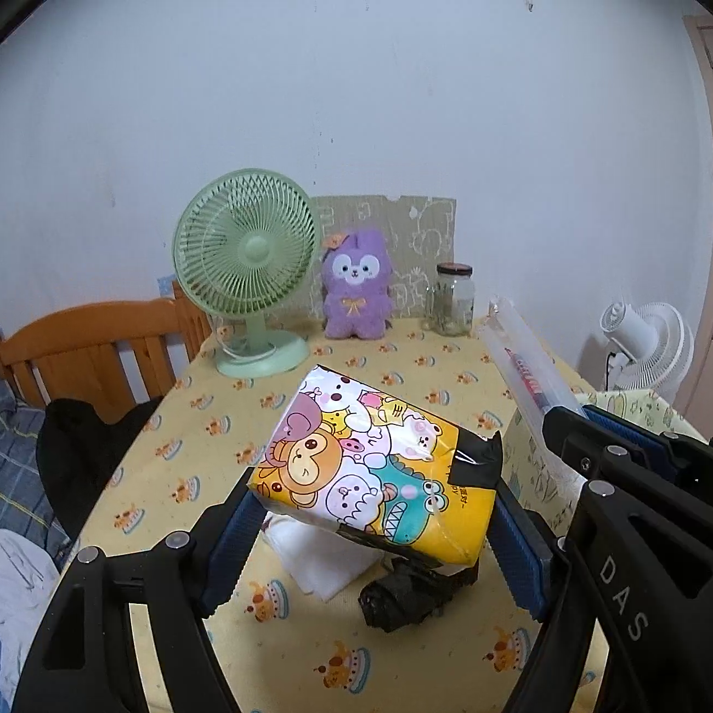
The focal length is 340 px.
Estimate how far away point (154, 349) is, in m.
0.709
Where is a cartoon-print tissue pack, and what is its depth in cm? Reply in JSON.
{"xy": [356, 461], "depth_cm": 9.9}
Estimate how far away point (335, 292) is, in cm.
63.8
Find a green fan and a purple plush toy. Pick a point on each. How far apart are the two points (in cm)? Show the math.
Green fan: at (246, 238), depth ≈ 39.2 cm
Purple plush toy: at (356, 271), depth ≈ 62.6 cm
Difference in the image plane ≈ 13.7 cm
Depth difference = 62.6 − 39.2 = 23.4 cm
Straight-line distance = √(difference in the image plane² + depth difference²) = √(13.7² + 23.4²) = 27.1 cm
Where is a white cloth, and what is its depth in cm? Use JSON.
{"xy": [322, 560], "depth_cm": 22.5}
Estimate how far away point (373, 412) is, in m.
0.113
